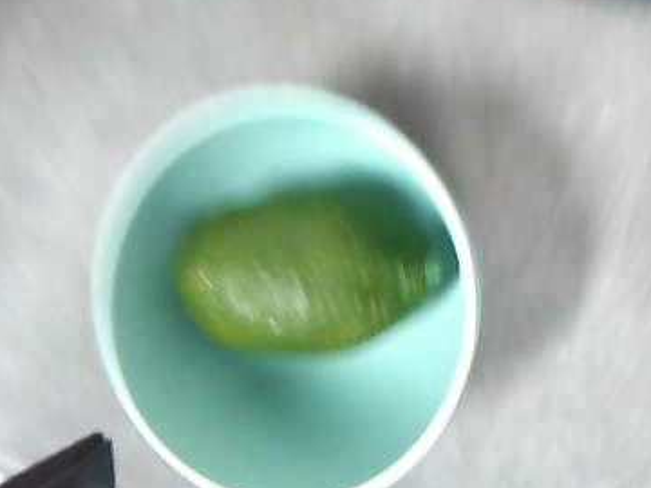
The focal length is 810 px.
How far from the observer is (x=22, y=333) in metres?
0.35

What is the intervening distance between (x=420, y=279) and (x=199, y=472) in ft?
0.28

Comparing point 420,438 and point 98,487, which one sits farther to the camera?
point 420,438

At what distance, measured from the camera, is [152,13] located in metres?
0.32

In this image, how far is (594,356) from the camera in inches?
9.83

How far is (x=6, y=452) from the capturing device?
35.7 centimetres

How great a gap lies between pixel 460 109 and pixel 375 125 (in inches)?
2.16

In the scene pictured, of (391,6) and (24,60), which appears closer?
(391,6)

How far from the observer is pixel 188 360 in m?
0.27

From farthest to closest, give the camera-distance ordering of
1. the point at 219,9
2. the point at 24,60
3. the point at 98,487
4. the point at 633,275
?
the point at 24,60, the point at 219,9, the point at 633,275, the point at 98,487

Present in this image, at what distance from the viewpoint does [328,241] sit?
0.24 m

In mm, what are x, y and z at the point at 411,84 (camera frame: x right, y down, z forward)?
(29, -54, 276)

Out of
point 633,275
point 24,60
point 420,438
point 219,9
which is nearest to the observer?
point 420,438

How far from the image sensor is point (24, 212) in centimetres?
34.9

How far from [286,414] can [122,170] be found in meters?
0.12

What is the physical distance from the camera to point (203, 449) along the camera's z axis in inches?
9.85

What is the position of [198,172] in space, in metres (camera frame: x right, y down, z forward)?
(-0.039, -0.022, 0.257)

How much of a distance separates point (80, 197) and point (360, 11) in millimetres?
135

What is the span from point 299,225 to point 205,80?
92 millimetres

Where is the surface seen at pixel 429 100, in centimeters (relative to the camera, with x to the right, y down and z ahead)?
(3.5, -4.9, 27.4)

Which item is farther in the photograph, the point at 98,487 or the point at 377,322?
the point at 377,322

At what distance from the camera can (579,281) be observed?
0.25 m

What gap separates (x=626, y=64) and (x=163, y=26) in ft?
0.56
